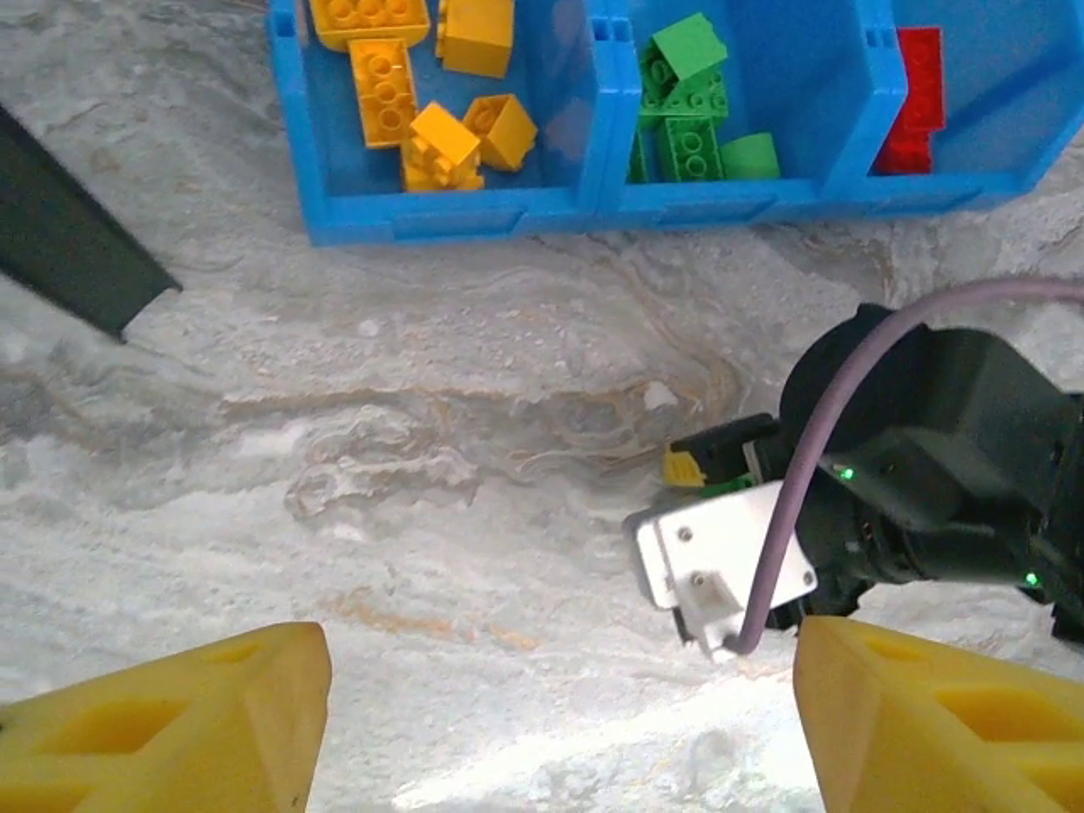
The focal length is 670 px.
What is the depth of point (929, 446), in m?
0.197
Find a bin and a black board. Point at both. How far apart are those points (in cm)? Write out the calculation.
Bin: pixel (559, 204), depth ≈ 35.6 cm
Black board: pixel (70, 237), depth ≈ 25.9 cm
Difference in the image plane ≈ 19.9 cm
Depth difference = 35.6 - 25.9 = 9.7 cm
Distance = √(difference in the image plane² + depth difference²) = √(19.9² + 9.7²) = 22.1 cm
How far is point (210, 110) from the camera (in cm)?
37.7
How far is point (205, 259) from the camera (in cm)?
36.6
